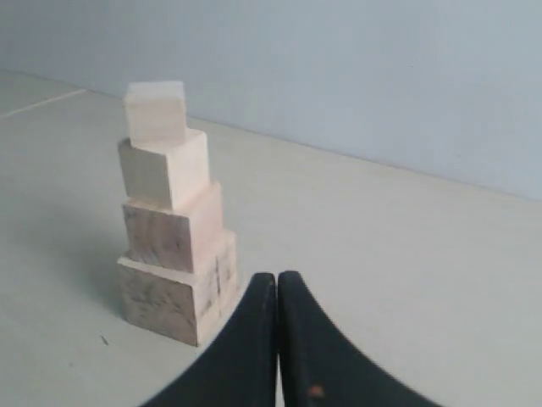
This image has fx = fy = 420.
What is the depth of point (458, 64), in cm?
56.3
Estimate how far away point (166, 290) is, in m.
0.356
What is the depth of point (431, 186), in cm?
62.7
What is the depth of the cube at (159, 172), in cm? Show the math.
Actual size ≈ 6.8 cm
Endpoints: (123, 178), (209, 164)
Size in pixels = √((209 - 123)² + (178 - 164)²) = 87 px
Depth = focal length × actual size / size in pixels = 420 × 6.8 / 87 = 32.8 cm
